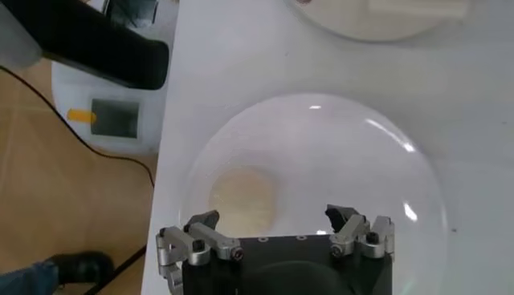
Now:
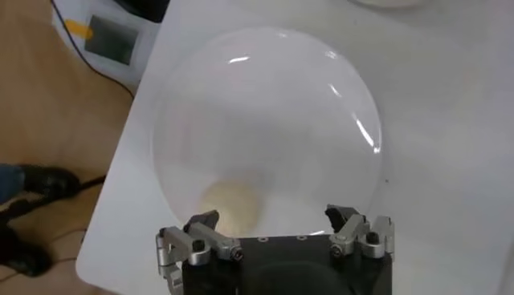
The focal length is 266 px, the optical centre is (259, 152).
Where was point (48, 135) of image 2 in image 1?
[73, 220]
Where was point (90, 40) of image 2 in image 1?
[95, 123]
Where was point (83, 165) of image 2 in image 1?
[112, 243]
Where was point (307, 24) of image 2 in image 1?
[318, 77]
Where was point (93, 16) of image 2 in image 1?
[93, 100]
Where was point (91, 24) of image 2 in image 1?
[93, 108]
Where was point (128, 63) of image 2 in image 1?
[135, 136]
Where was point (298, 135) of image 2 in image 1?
[339, 201]
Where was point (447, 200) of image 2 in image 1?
out of view
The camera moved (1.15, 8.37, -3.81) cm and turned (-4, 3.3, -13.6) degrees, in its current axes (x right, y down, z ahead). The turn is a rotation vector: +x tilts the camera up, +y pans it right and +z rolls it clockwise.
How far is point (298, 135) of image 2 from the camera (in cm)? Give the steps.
Match in image 1: (339, 201)
Lens distortion: small
With the camera's turn undone = (339, 201) rotated by (4, -3.3, 13.6) degrees = (311, 197)
Disparity in y = 197 - 135 = 62 px
Pixels from centre = 197 - 152 = 45 px
Depth = (focal length × move down - pixels from centre × move ahead) / disparity = (266 × 8.37 - 45 × (-3.81)) / 62 = (2226.42 - (-171.45)) / 62 = 2397.87 / 62 = 38.7 cm
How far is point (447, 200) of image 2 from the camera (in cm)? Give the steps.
Match in image 1: out of view, so can't triangulate
Depth ≈ 39.3 cm
